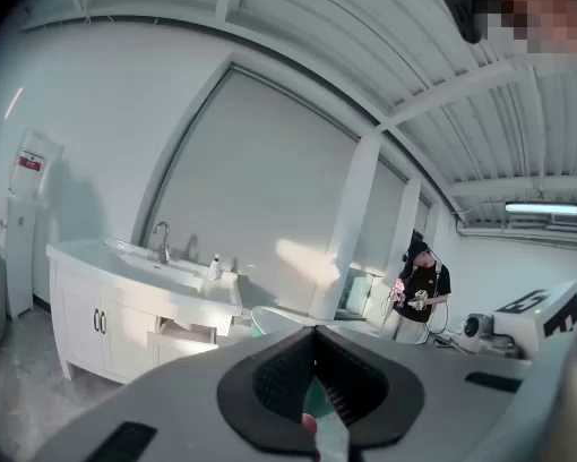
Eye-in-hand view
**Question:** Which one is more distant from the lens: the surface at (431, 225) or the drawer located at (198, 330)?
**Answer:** the surface at (431, 225)

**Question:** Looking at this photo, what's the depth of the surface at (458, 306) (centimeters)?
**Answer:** 217 cm

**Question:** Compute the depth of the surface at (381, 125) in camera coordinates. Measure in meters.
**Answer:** 1.55 m

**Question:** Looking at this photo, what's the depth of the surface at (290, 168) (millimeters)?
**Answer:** 1485 mm

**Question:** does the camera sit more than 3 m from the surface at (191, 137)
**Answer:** no

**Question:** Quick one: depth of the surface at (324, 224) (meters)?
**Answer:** 1.61 m

